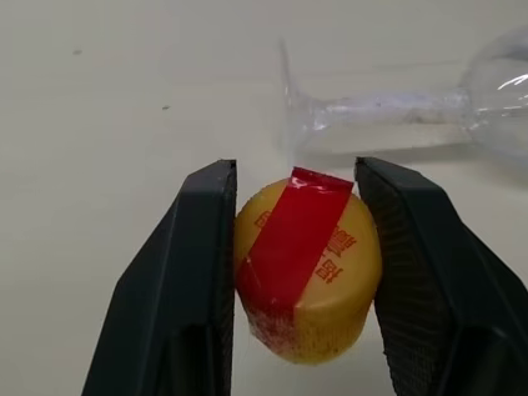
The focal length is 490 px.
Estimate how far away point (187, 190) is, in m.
0.079
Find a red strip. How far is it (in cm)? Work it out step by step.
Position in the image: (281, 261)
Endpoints: (259, 310), (321, 174)
Size in pixels = sqrt((321 - 259)**2 + (310 - 174)**2) = 149 px
Actual size ~ 2.5 cm
Depth = focal length * actual size / size in pixels = 490 * 2.5 / 149 = 8.2 cm
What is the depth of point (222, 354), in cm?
6.1
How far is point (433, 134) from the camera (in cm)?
24.1
